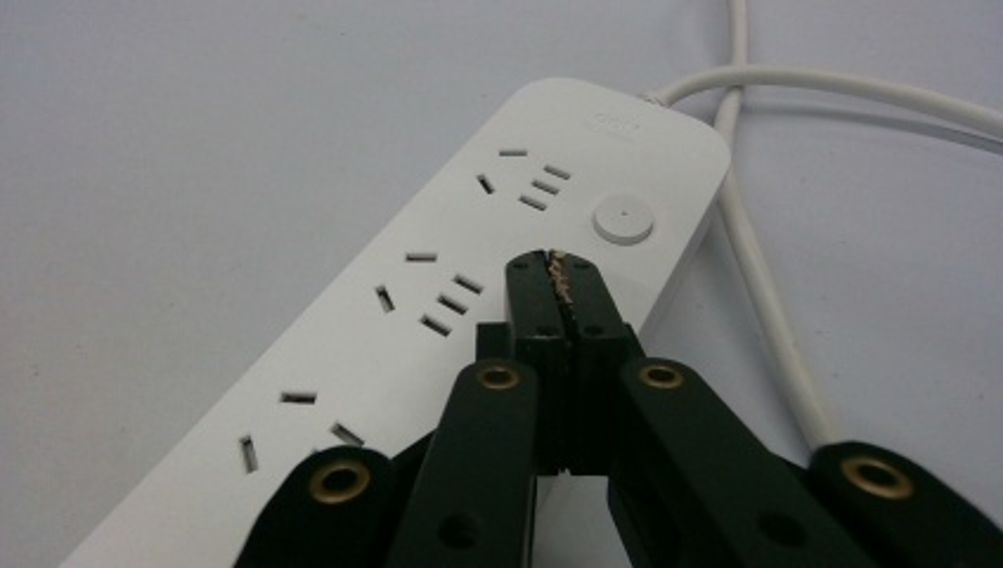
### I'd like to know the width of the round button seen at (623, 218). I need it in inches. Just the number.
0.6

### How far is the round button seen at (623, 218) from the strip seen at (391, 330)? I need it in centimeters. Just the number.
6.1

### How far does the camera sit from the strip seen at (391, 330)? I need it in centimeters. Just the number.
11.3

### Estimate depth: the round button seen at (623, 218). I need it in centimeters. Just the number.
12.6

